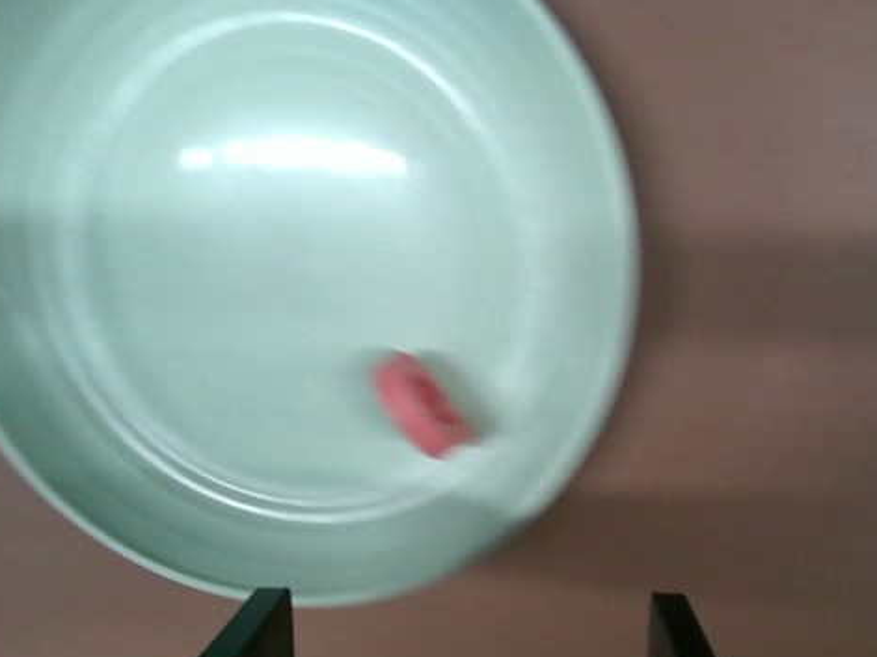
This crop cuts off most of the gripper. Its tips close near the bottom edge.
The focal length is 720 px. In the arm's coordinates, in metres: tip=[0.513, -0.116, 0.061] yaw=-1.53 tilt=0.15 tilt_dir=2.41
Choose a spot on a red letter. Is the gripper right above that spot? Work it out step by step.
Red letter: at (421, 404)
Spot straight below the gripper: (494, 557)
Gap right in the picture ≈ -0.021 m
Gap up in the picture ≈ 0.041 m
Picture right, in the arm's axes = (cos(yaw), sin(yaw)) = (cos(-1.53), sin(-1.53)) = (0.041, -0.999)
Picture up, in the arm's axes = (-sin(yaw), cos(yaw)) = (0.999, 0.041)
Move = gap right × picture right + gap up × picture up = -0.021 × (0.041, -0.999) + 0.041 × (0.999, 0.041) = (0.040, 0.023) m
Target = tip + move = (0.513, -0.116) + (0.040, 0.023) = (0.553, -0.093) m
Length of the move = √(0.040² + 0.023²) = 0.046 m
Lined up (within 0.02 m)? 0.046 ≥ 0.02, so no
